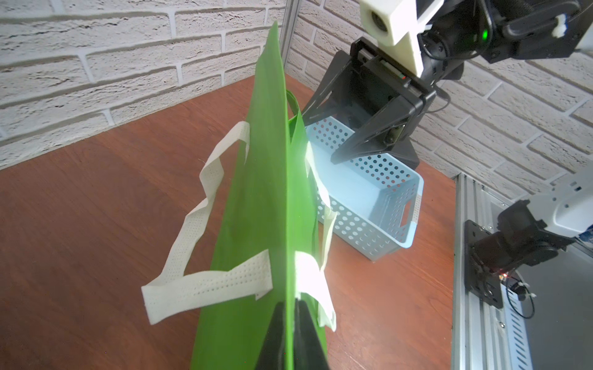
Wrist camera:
* **which farther point [512, 123] or point [464, 277]:** Point [512, 123].
* **point [500, 287] z distance from camera:** 44 centimeters.
* **viewer distance to point [463, 313]:** 38 centimeters.
* **point [93, 60] / point [464, 277] distance:** 79 centimeters.
* **viewer distance to point [475, 352]:** 34 centimeters.
* **dist point [463, 313] to point [519, 51]:** 39 centimeters.
